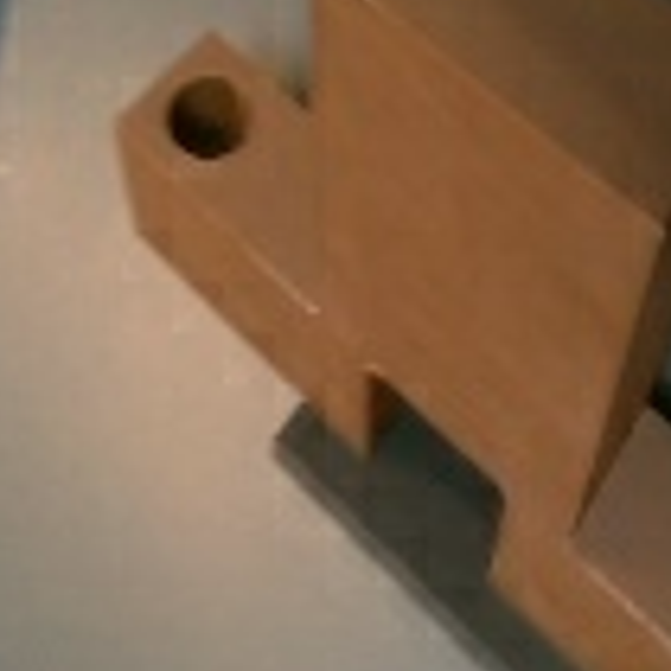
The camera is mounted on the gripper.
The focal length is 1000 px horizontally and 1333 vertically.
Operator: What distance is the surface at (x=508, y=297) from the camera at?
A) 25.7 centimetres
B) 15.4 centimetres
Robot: B
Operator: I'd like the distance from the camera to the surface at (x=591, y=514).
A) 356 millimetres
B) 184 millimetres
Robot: B
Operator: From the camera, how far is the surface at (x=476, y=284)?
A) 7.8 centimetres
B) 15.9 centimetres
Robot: B
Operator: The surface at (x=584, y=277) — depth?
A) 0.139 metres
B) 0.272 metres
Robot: A
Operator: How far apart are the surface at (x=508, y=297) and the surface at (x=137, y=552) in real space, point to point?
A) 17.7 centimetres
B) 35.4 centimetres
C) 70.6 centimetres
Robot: A
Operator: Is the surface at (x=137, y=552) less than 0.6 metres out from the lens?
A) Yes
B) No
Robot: A
